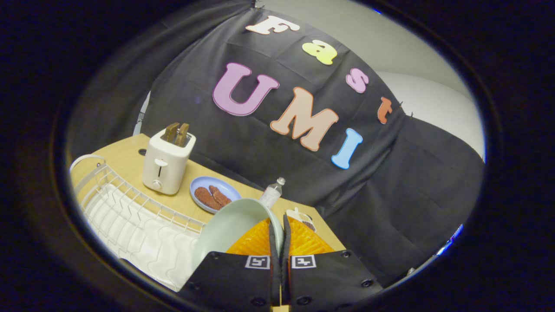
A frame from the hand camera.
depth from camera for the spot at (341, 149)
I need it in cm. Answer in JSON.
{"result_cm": 94.7}

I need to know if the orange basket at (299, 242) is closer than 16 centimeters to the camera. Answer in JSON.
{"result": true}

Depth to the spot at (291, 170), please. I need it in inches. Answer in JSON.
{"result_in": 35.4}

